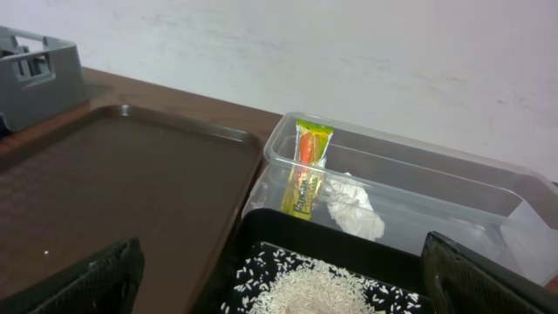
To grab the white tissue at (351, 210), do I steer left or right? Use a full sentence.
With the gripper as reference, the white tissue at (351, 210) sits to the right.
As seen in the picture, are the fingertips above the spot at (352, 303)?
Yes.
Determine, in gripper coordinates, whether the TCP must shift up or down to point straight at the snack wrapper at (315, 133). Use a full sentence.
To aim directly at the snack wrapper at (315, 133), the end effector must shift, in its own frame, down.
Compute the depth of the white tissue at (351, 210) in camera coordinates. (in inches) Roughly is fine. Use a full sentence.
The camera sees the white tissue at (351, 210) at a depth of 13 inches.
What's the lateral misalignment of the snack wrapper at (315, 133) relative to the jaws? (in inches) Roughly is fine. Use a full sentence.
For the fingers to line up with the snack wrapper at (315, 133), the hand should shift 2 inches right.
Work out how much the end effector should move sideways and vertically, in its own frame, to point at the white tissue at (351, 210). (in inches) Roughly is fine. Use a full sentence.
To line the gripper up with the white tissue at (351, 210) in its own frame, it should move 3 inches right and 5 inches down.
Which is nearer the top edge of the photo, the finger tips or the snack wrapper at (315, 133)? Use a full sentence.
The snack wrapper at (315, 133) is nearer the top of the photo than the finger tips.
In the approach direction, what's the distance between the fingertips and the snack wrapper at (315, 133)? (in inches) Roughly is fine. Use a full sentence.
The along-axis distance from the fingertips to the snack wrapper at (315, 133) works out to 10 inches.
